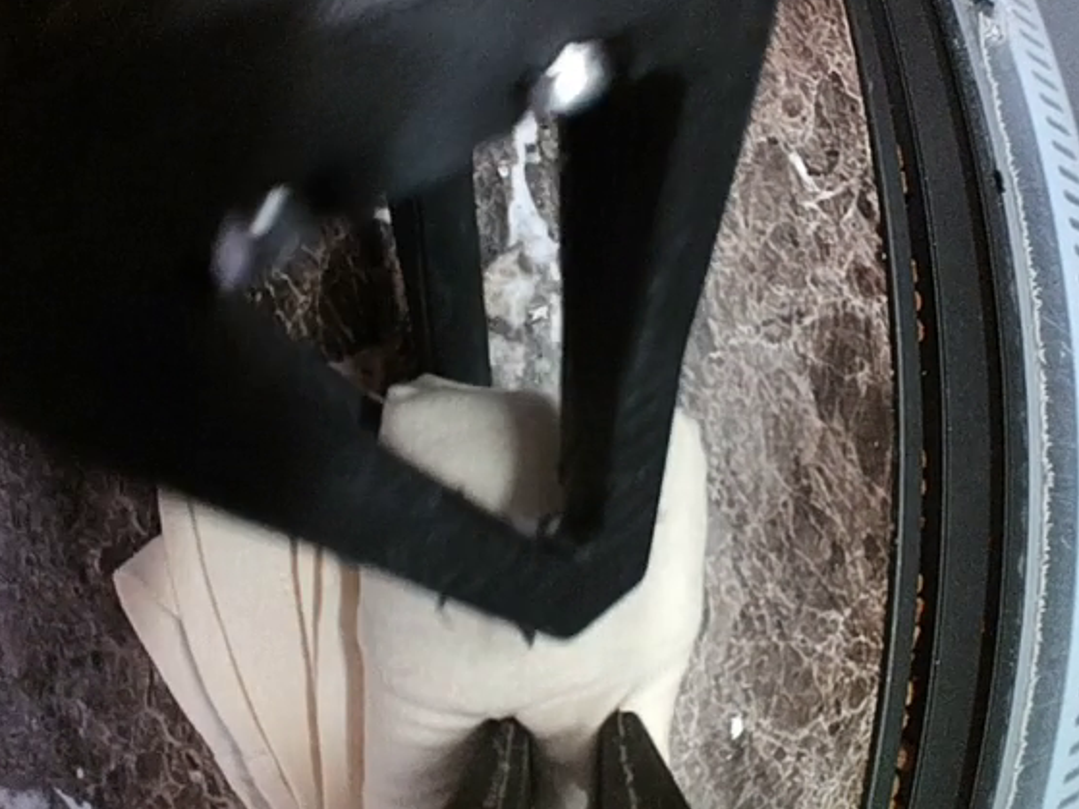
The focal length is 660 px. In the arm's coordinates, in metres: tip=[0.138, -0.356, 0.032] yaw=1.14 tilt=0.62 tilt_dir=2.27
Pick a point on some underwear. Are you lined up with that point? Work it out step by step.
Underwear: pixel (508, 688)
Going straight down, the gripper lands at: (525, 693)
Offset right in the image ≈ -0.010 m
Offset up in the image ≈ 0.012 m
Image right, in the arm's axes = (cos(yaw), sin(yaw)) = (cos(1.14), sin(1.14)) = (0.418, 0.909)
Image up, in the arm's axes = (-sin(yaw), cos(yaw)) = (-0.909, 0.418)
Move = offset right × image right + offset up × image up = -0.010 × (0.418, 0.909) + 0.012 × (-0.909, 0.418) = (-0.015, -0.004) m
Goal = tip + move = (0.138, -0.356) + (-0.015, -0.004) = (0.123, -0.360) m
Length of the move = √((-0.015)² + (-0.004)²) = 0.016 m
Lined up (within 0.02 m)? 0.016 < 0.02, so yes
